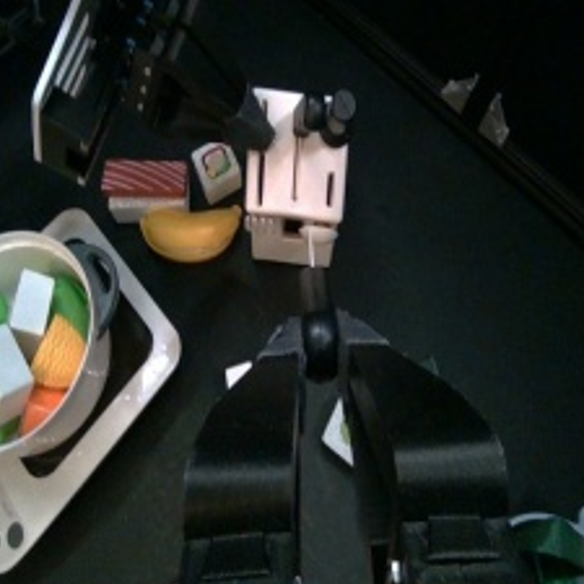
[INFO] the spot at pixel (37, 437) camera depth: 10.2 inches
[INFO] farther one between the spot at pixel (447, 32) and the spot at pixel (35, 242): The spot at pixel (447, 32)
[INFO] farther-by the spot at pixel (551, 48) vs the spot at pixel (320, 208): 2.8 inches
[INFO] more distant of the spot at pixel (172, 224) / the spot at pixel (11, 450): The spot at pixel (172, 224)
[INFO] 3D distance between the spot at pixel (551, 48) and the spot at pixel (447, 32): 4.0 inches
[INFO] the spot at pixel (320, 208)–the spot at pixel (35, 242) distance: 8.1 inches
